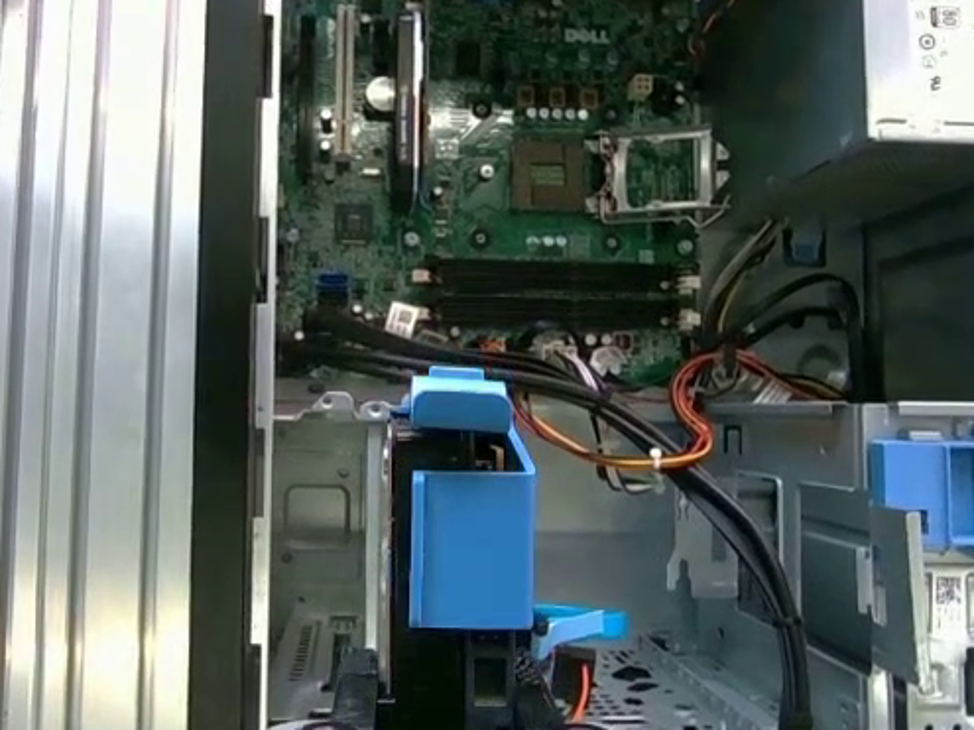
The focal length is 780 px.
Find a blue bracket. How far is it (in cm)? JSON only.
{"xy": [969, 486], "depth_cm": 29.2}
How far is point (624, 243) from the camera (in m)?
0.444
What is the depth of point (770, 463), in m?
0.364
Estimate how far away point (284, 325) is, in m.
0.430
